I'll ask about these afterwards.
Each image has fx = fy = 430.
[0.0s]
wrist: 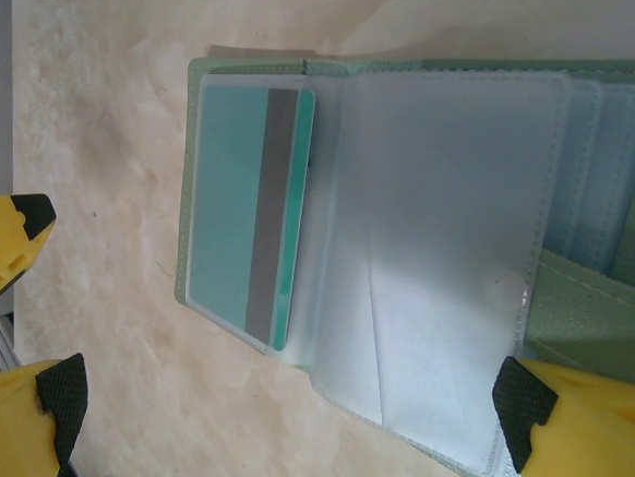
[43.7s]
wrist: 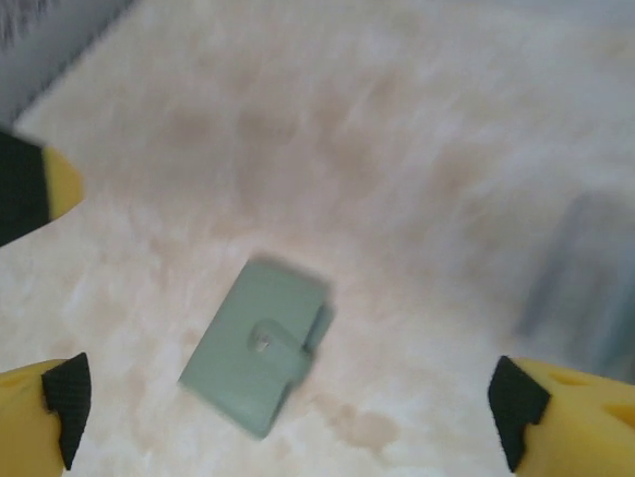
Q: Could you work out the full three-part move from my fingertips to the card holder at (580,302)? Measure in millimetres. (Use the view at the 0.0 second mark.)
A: 58 mm right, 21 mm up, 0 mm back
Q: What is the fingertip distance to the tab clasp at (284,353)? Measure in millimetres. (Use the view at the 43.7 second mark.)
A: 221 mm
